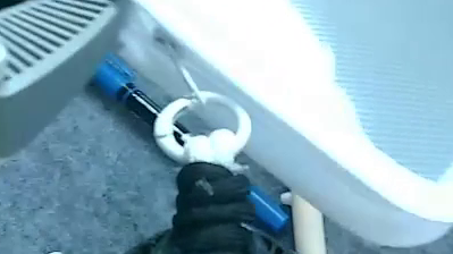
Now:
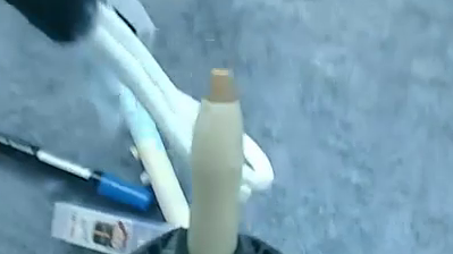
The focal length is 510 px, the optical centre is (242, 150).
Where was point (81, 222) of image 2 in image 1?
hidden
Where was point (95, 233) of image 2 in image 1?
hidden
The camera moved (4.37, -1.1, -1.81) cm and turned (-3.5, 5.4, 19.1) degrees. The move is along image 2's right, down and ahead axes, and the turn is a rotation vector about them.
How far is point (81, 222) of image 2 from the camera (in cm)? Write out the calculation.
Same point in image 1: hidden, so can't triangulate
Depth by eye ≈ 23.3 cm
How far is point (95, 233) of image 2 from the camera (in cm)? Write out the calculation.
Same point in image 1: hidden, so can't triangulate
Depth by eye ≈ 23.3 cm
